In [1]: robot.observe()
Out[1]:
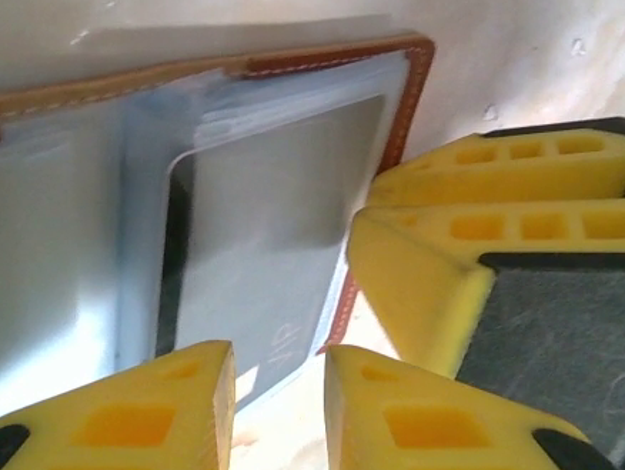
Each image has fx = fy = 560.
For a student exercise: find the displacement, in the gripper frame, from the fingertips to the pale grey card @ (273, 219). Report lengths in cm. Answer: left: 0.2 centimeters, then up: 1.2 centimeters, then forward: 2.9 centimeters
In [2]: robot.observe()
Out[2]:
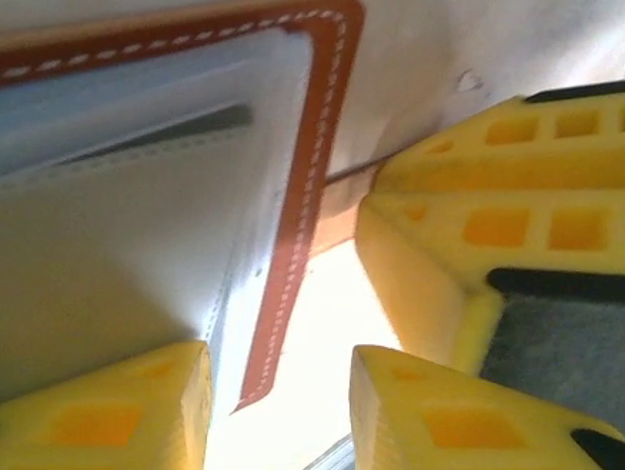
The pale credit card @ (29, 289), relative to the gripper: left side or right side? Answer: left
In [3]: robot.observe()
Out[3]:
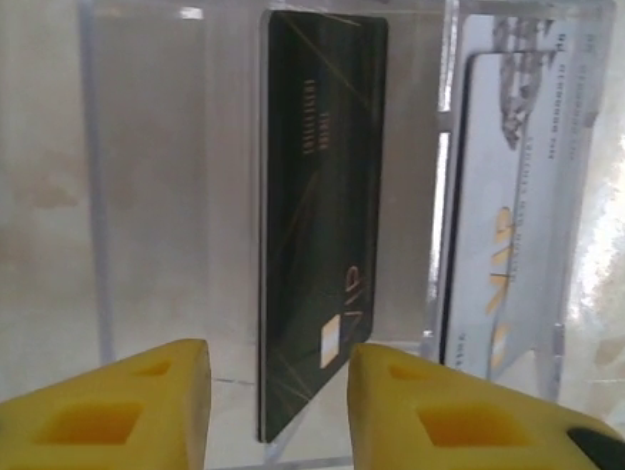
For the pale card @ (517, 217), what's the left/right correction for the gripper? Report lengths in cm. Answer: right: 5.8 centimeters
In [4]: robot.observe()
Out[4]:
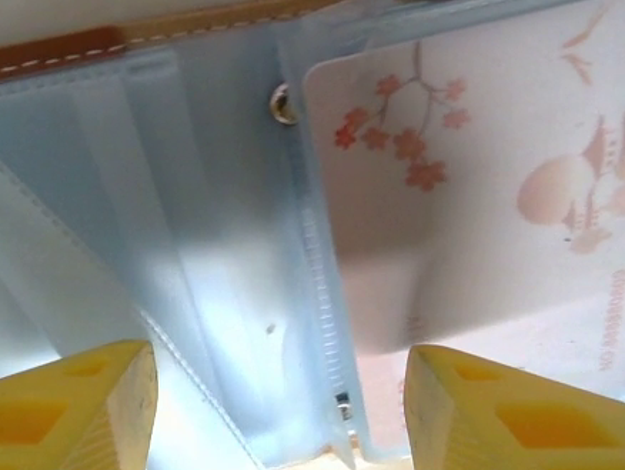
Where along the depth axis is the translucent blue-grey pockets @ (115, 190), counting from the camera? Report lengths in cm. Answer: 8.7 centimeters
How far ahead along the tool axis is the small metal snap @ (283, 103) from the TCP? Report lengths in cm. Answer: 0.9 centimeters
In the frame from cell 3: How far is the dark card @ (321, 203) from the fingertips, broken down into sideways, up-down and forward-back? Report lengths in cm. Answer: right: 0.8 centimeters, then up: 1.3 centimeters, then forward: 3.2 centimeters
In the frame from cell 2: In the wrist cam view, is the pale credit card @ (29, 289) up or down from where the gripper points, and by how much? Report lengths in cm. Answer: up: 2.8 centimeters
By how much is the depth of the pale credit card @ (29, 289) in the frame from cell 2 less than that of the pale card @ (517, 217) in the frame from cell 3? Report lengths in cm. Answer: 7.0 centimeters
